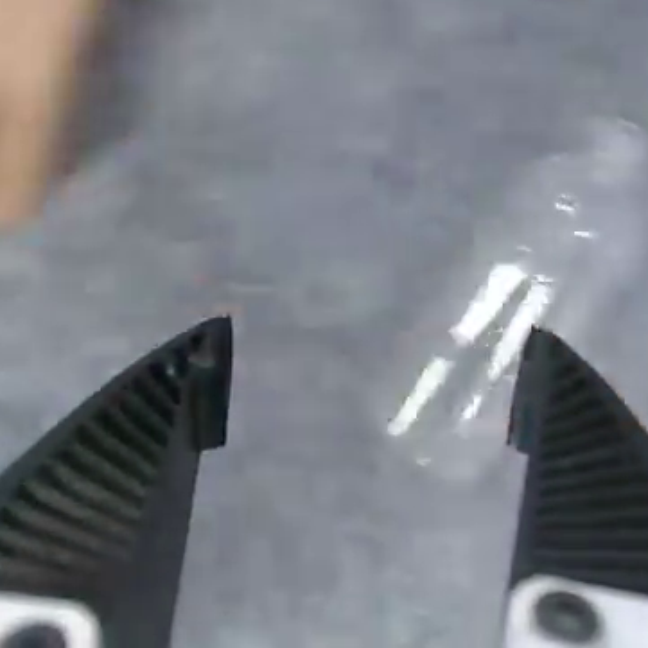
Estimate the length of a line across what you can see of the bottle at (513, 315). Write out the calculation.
True span ≈ 12.5 cm
Opposite edges: (415, 459), (640, 132)
Apparent span = √((640 − 415)² + (459 − 132)²) = 397 px
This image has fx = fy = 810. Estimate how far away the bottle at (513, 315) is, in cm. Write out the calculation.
Distance from the camera = focal length × true span ÷ apparent span = 810 × 12.5 ÷ 397 = 25.5 cm
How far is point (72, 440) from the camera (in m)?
0.097
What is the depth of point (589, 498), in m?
0.093
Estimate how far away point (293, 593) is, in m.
0.262
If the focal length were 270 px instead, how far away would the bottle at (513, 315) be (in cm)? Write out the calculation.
Distance from the camera = focal length × true span ÷ apparent span = 270 × 12.5 ÷ 397 = 8.5 cm
